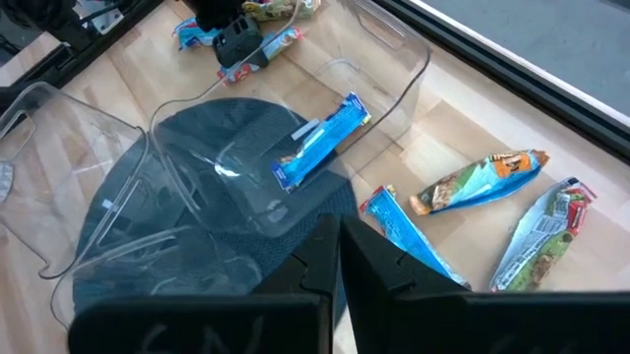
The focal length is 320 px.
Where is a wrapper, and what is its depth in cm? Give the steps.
Location: (493, 177)
Edge pixels: (416, 212), (545, 154)
Apparent size = sqrt((545 - 416)^2 + (212 - 154)^2) = 141 px
Physical size ≈ 12.9 cm
Depth = focal length * physical size / apparent size = 320 * 12.9 / 141 = 29.3 cm
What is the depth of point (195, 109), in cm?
46.1
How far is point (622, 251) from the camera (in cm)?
27.2
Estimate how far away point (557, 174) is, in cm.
30.6
